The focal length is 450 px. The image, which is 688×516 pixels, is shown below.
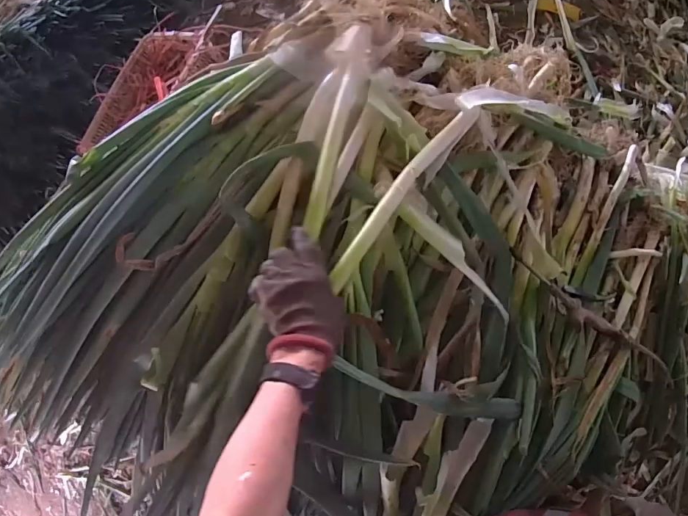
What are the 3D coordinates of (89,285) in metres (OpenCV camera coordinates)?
(-0.366, 0.029, 0.580)

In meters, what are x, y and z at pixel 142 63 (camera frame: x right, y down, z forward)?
(-0.724, -0.747, 1.454)

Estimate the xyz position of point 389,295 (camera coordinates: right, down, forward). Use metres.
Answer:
(0.062, 0.051, 0.624)

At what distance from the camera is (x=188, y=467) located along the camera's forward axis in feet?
1.819

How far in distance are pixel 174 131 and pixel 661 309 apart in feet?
2.977

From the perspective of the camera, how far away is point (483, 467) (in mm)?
594

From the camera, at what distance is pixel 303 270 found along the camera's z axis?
506mm

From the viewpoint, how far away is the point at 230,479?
0.330m

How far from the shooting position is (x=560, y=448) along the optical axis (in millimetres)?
639

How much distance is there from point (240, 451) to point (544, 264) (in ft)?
1.833

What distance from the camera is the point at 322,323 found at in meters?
0.494

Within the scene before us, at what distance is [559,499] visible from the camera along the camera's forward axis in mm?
723

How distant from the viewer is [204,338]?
60.0 centimetres

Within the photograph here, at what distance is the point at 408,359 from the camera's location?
2.047ft

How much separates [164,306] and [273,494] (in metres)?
0.362
